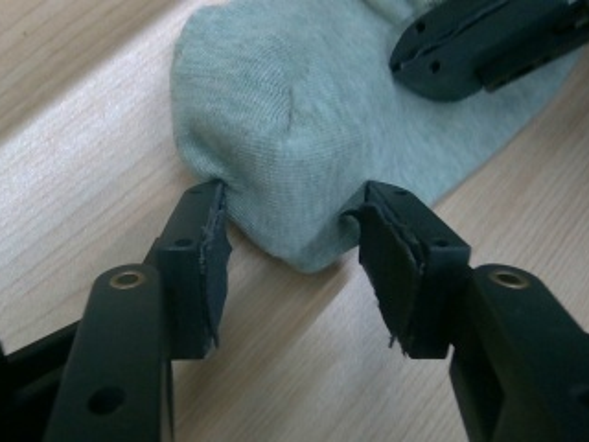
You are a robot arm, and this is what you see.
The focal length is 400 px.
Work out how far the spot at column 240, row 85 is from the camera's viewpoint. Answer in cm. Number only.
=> 8
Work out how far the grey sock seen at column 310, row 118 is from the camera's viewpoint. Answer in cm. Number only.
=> 9
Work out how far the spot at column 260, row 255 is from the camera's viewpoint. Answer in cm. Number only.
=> 11
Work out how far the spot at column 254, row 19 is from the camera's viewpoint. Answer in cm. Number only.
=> 10
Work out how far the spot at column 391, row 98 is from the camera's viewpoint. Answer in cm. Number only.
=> 12
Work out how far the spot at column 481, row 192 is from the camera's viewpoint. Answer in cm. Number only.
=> 13
